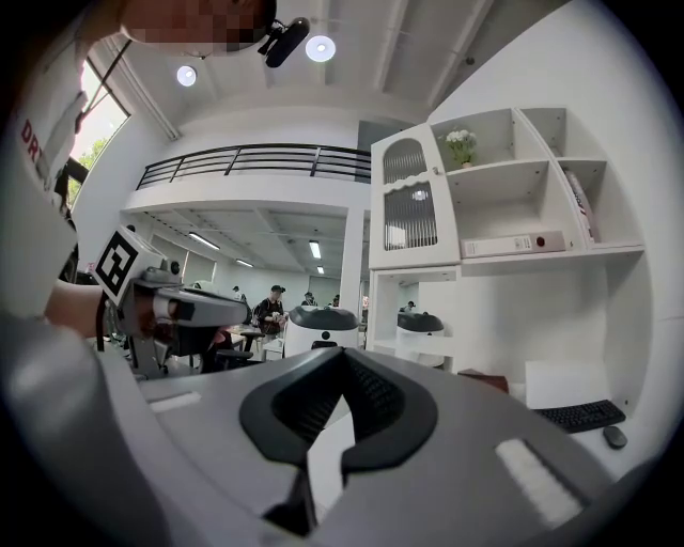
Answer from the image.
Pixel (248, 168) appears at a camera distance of 208.8cm.
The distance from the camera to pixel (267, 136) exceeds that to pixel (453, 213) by 182.1cm.
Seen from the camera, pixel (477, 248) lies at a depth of 36.7cm.
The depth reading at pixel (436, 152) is 46.2cm.
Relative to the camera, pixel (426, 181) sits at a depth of 47.6cm.
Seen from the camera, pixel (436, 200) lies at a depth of 44.9cm.
